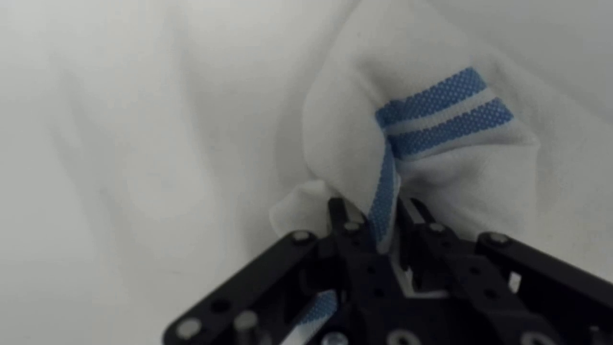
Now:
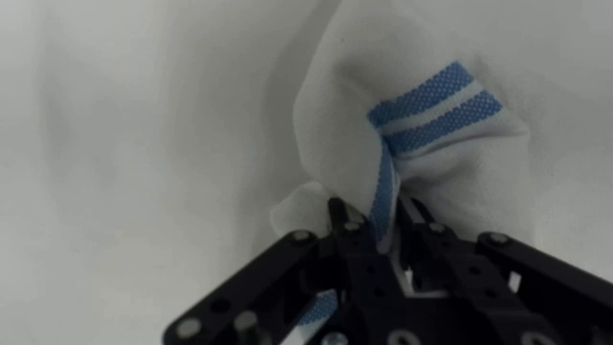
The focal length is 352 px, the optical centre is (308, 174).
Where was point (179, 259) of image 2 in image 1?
hidden
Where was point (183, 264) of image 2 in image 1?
hidden
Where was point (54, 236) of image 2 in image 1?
hidden
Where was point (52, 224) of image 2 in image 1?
hidden
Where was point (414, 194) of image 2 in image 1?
moved
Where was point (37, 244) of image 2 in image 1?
hidden
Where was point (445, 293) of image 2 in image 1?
on the gripper
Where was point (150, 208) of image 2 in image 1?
hidden
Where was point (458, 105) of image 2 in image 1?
moved
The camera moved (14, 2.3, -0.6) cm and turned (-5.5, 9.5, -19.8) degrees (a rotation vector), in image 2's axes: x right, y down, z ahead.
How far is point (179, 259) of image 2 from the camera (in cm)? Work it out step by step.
In image 1: hidden, so can't triangulate
Estimated depth ≈ 21.6 cm
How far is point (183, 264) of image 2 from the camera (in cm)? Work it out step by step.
In image 1: hidden, so can't triangulate
Estimated depth ≈ 21.7 cm
